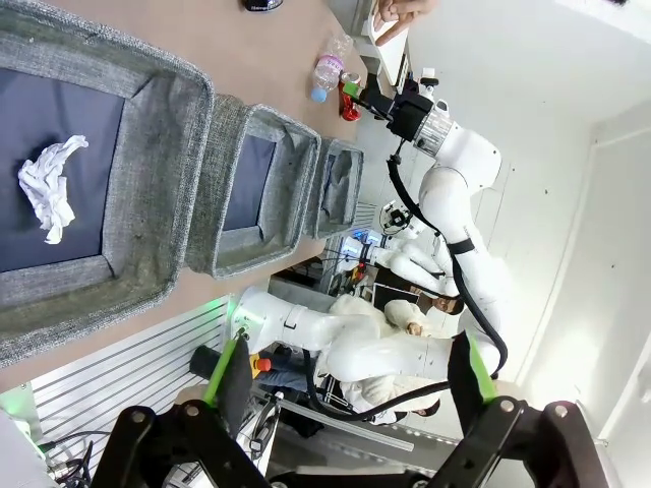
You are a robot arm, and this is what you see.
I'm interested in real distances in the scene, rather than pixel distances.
- point (x=522, y=84) → point (x=49, y=126) length: 358.8 cm
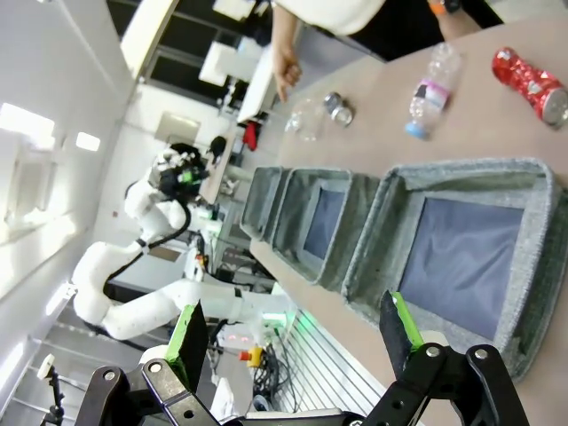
- point (x=351, y=64) → point (x=222, y=304) length: 290.6 cm
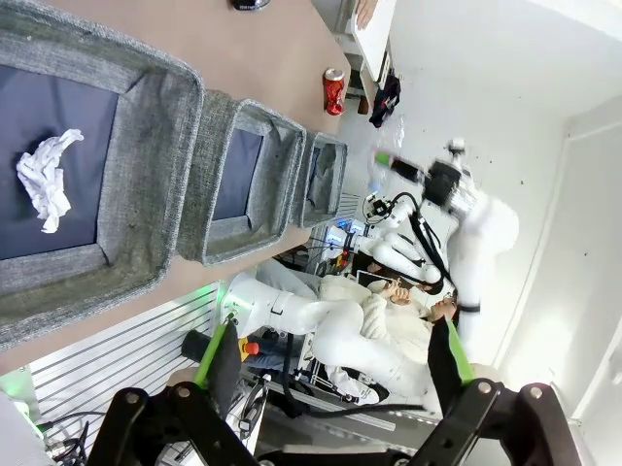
- point (x=312, y=208) → point (x=501, y=134) length: 321.0 cm
